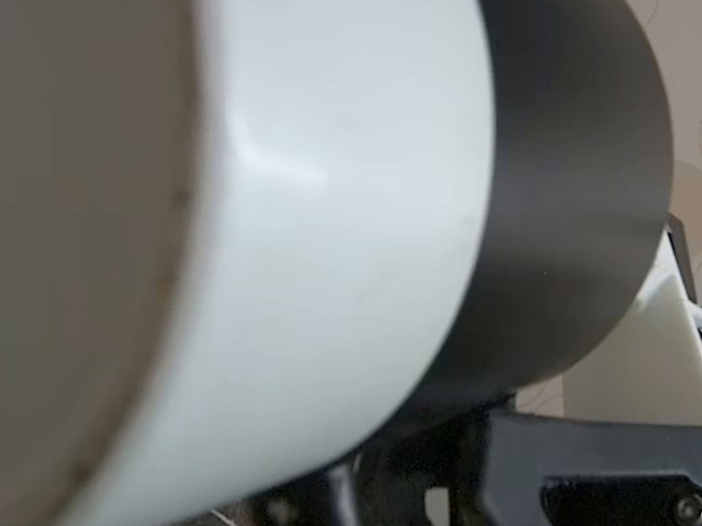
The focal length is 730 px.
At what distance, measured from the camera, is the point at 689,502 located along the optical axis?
5.64 inches

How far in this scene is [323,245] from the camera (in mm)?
55

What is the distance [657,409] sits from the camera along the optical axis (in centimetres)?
19.3

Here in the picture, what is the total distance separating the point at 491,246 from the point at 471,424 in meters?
0.047

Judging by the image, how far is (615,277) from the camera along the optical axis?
110 mm

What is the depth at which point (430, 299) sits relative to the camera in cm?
6.8

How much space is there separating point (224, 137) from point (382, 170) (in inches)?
0.57

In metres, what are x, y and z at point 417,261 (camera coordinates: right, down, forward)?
(0.006, 0.000, 0.064)

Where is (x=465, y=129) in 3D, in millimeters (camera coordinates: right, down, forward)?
(11, -11, 65)

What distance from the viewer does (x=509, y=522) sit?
0.367 ft

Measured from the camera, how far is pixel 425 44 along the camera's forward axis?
0.197 feet

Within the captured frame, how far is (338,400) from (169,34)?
3.3 centimetres

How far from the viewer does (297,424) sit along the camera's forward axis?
0.065 meters

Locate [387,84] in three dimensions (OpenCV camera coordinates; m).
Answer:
(0.003, -0.013, 0.057)

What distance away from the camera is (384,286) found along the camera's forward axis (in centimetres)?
6.2
